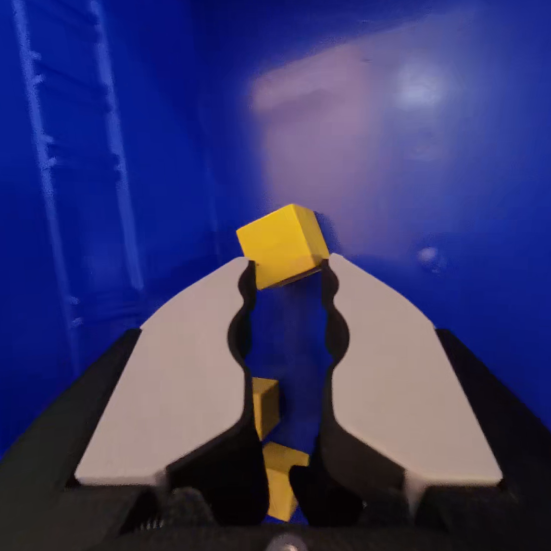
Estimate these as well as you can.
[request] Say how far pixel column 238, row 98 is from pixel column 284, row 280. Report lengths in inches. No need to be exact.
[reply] 3 in
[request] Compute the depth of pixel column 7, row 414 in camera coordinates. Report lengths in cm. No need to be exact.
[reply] 10 cm
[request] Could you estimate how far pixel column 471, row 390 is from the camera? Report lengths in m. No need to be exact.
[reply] 0.07 m
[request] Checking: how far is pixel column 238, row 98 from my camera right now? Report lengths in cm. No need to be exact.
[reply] 18 cm
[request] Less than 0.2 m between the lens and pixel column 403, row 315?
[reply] yes
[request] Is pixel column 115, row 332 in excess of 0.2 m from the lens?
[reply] no
